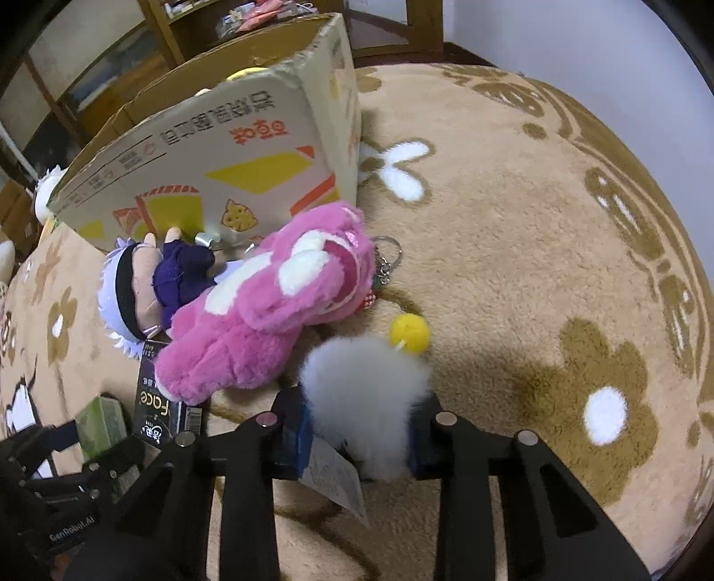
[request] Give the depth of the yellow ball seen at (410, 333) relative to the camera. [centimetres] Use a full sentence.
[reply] The distance between the lens and the yellow ball seen at (410, 333) is 10.0 cm.
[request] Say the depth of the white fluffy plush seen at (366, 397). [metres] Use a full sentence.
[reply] The distance between the lens and the white fluffy plush seen at (366, 397) is 0.087 m.
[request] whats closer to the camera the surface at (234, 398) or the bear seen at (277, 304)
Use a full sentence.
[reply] Of the surface at (234, 398) and the bear seen at (277, 304), the shallower in depth is the bear seen at (277, 304).
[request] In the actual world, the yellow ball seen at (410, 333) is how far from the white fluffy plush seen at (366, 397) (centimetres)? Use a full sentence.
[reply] Going straight from the yellow ball seen at (410, 333) to the white fluffy plush seen at (366, 397) covers 2.9 cm.
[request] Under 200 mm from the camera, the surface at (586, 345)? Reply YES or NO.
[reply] YES
